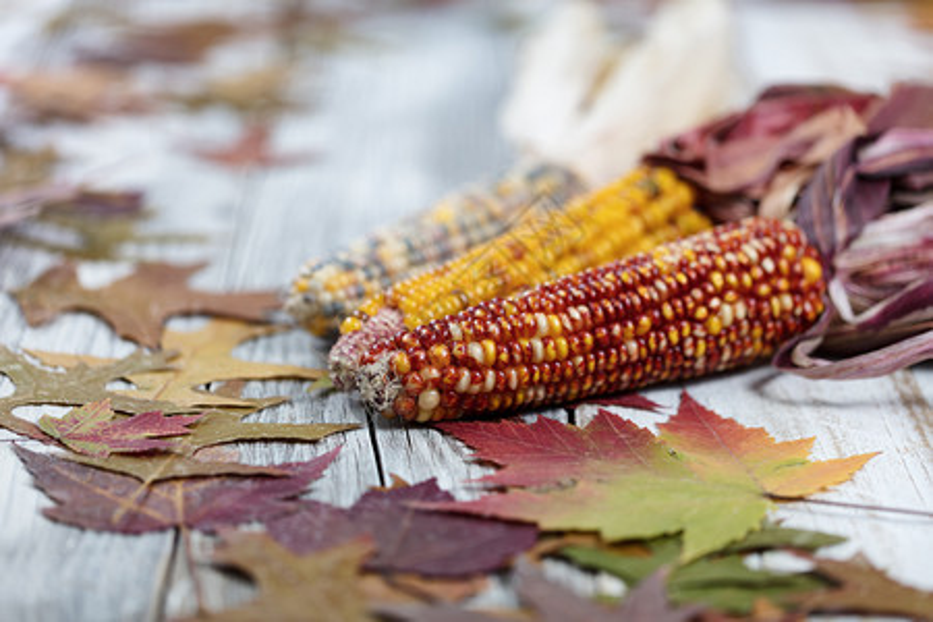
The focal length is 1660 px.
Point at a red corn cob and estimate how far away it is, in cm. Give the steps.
Location: (608, 326)
Endpoints: (363, 392), (820, 272)
Size in pixels = √((820 − 363)² + (392 − 272)²) = 472 px
True size ≈ 15.2 cm
Distance from the camera = focal length × true size / size in pixels = 1660 × 15.2 / 472 = 53.5 cm
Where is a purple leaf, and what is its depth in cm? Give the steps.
Location: (164, 498)
Endpoints: (48, 494), (334, 457)
Size in pixels = √((334 − 48)² + (494 − 457)²) = 288 px
True size ≈ 8.4 cm
Distance from the camera = focal length × true size / size in pixels = 1660 × 8.4 / 288 = 48.4 cm
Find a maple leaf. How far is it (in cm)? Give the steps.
Location: (647, 475)
Endpoints: (432, 504), (851, 475)
Size in pixels = √((851 − 432)² + (504 − 475)²) = 420 px
True size ≈ 12.4 cm
Distance from the camera = focal length × true size / size in pixels = 1660 × 12.4 / 420 = 49.0 cm
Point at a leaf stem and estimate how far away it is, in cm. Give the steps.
Location: (193, 569)
Endpoints: (183, 525), (202, 614)
Size in pixels = √((202 − 183)² + (614 − 525)²) = 91 px
True size ≈ 2.5 cm
Distance from the camera = focal length × true size / size in pixels = 1660 × 2.5 / 91 = 45.6 cm
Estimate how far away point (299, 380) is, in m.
0.572
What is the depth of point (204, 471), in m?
0.496
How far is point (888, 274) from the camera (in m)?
0.589
